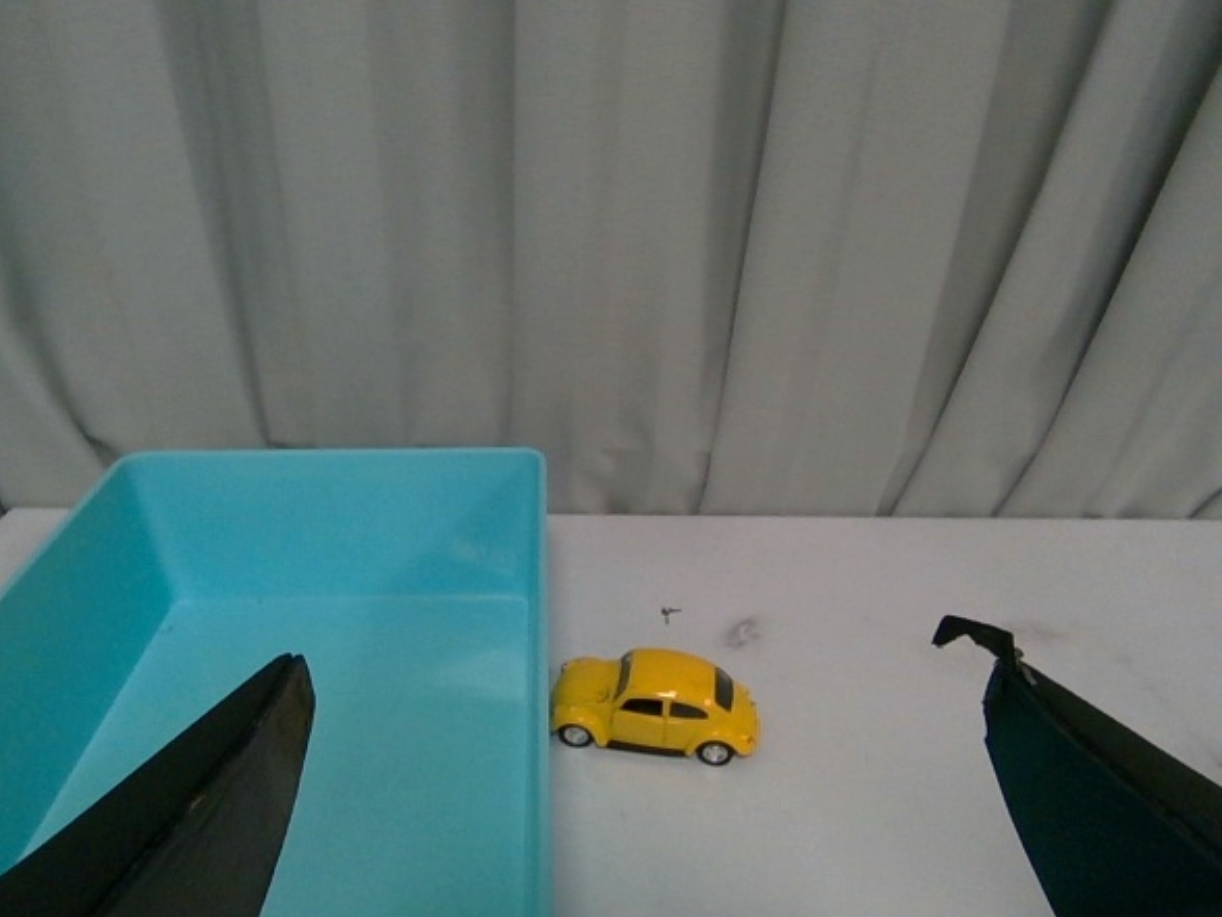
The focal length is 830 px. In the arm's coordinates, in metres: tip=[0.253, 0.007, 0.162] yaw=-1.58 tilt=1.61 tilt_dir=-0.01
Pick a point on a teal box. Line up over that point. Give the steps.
Teal box: pixel (454, 870)
Where the gripper would land: below the picture
Error right in the picture ≈ -0.048 m
Error up in the picture ≈ 0.163 m
Picture right, in the arm's axes = (cos(yaw), sin(yaw)) = (cos(-1.58), sin(-1.58)) = (-0.009, -1.000)
Picture up, in the arm's axes = (-sin(yaw), cos(yaw)) = (1.000, -0.009)
Move = error right × picture right + error up × picture up = -0.048 × (-0.009, -1.000) + 0.163 × (1.000, -0.009) = (0.163, 0.047) m
New position = tip + move = (0.253, 0.007) + (0.163, 0.047) = (0.416, 0.054) m
Distance to move = √(0.163² + 0.047²) = 0.170 m
Lined up to begin with (within 0.02 m)? 0.170 ≥ 0.02, so no
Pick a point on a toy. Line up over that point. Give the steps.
Toy: pixel (655, 701)
Where the gripper would land: below the picture
Error right in the picture ≈ 0.044 m
Error up in the picture ≈ 0.229 m
Picture right, in the arm's axes = (cos(yaw), sin(yaw)) = (cos(-1.58), sin(-1.58)) = (-0.009, -1.000)
Picture up, in the arm's axes = (-sin(yaw), cos(yaw)) = (1.000, -0.009)
Move = error right × picture right + error up × picture up = 0.044 × (-0.009, -1.000) + 0.229 × (1.000, -0.009) = (0.229, -0.046) m
New position = tip + move = (0.253, 0.007) + (0.229, -0.046) = (0.482, -0.039) m
Distance to move = √(0.229² + (-0.046)²) = 0.234 m
Lined up to begin with (within 0.02 m)? 0.234 ≥ 0.02, so no
